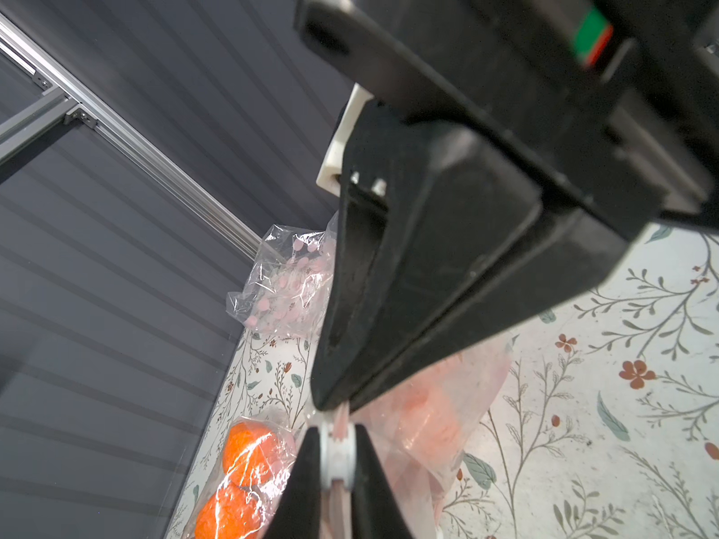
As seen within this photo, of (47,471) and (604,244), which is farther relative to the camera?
(47,471)

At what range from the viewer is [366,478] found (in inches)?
2.84

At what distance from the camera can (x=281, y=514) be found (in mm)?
62

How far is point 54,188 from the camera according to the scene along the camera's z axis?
43.0 centimetres

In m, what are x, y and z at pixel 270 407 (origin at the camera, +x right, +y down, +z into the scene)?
(-0.133, 0.192, 0.441)

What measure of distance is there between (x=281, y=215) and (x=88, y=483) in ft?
1.651

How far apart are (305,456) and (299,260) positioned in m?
0.539

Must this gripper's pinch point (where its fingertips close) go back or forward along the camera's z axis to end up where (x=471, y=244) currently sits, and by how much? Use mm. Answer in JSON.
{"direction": "back", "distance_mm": 39}

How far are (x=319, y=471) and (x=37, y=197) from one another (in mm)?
596

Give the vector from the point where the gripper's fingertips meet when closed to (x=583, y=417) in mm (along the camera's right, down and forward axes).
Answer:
(174, 54, 147)

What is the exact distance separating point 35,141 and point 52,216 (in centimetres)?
11.2

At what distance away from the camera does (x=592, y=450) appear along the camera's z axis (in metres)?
0.230

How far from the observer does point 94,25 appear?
0.399 metres

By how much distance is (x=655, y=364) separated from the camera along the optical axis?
0.237 meters

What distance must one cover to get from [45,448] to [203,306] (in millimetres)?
288

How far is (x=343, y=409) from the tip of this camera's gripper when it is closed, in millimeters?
15

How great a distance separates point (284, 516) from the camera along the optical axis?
6.2cm

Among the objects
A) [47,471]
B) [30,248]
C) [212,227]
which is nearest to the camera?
[47,471]

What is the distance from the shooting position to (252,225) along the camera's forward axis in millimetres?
674

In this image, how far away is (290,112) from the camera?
18.17 inches

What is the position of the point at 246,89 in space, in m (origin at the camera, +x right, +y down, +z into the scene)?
(-0.170, -0.254, 0.441)

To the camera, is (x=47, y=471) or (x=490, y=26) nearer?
(x=490, y=26)

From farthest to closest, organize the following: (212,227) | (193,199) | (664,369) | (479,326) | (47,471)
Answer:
(212,227) > (193,199) > (47,471) > (664,369) > (479,326)

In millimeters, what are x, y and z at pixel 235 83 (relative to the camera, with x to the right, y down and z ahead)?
(-187, -260, 437)

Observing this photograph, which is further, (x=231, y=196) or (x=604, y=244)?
(x=231, y=196)

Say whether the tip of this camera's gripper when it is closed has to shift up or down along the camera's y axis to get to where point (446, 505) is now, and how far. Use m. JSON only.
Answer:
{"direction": "down", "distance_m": 0.133}

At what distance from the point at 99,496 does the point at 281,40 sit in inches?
25.15
